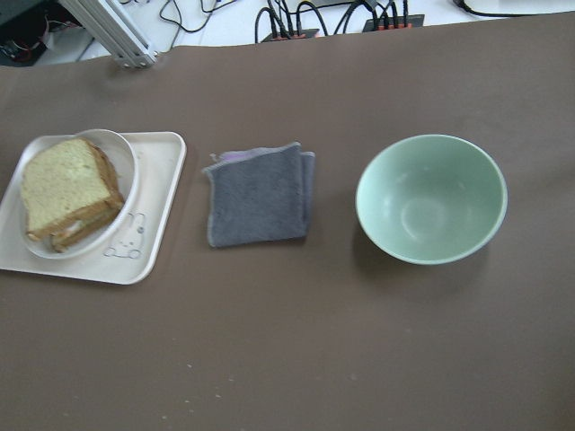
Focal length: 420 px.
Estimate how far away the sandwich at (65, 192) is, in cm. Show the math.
True size ~ 12.9 cm
Edge pixels: (26, 217), (111, 164)
Size in the image = sqrt((111 - 26)**2 + (217 - 164)**2) = 100 px
Distance = focal length * true size / size in the image = 420 * 12.9 / 100 = 54.2 cm
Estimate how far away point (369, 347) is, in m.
0.413
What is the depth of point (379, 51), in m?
0.541
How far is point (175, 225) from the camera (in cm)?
54.1
